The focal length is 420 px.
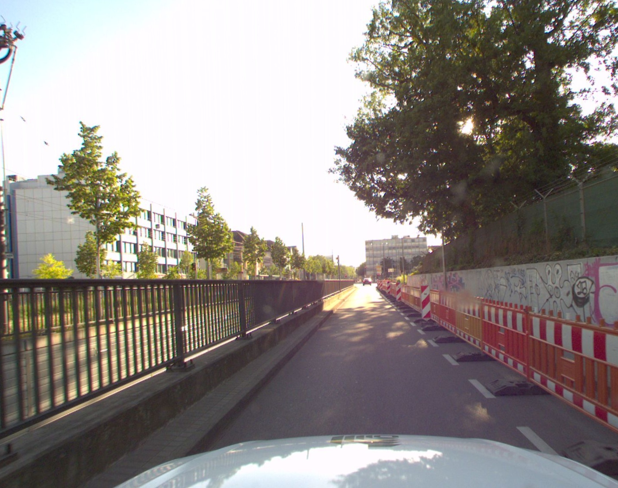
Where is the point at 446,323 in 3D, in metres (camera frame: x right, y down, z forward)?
(3.66, 2.09, 10.59)

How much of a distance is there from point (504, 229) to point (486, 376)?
14.1m

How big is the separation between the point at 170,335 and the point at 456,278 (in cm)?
1910

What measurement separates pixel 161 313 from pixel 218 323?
5.46 feet

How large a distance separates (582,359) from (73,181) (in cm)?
1556

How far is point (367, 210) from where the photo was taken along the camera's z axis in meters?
32.5

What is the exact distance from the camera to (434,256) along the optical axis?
38367 millimetres

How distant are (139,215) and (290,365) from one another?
9779mm

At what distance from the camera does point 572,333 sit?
397cm

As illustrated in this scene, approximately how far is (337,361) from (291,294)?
4.74 m

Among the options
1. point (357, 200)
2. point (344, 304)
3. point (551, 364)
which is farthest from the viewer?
point (357, 200)

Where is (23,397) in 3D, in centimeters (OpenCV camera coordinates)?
(-173, 94, 273)

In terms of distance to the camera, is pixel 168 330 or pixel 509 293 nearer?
pixel 168 330

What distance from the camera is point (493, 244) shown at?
64.8 feet

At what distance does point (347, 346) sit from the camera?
918 cm

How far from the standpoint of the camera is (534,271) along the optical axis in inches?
435

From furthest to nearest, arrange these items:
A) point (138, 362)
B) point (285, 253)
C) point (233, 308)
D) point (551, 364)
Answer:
point (285, 253), point (233, 308), point (551, 364), point (138, 362)

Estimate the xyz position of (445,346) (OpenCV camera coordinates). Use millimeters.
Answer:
(2962, 2188, 8597)

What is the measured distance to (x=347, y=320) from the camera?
1505 centimetres

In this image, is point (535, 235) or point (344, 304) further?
point (344, 304)

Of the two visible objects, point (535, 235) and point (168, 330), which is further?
point (535, 235)

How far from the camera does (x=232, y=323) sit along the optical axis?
6.80 m

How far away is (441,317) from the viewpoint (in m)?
11.2
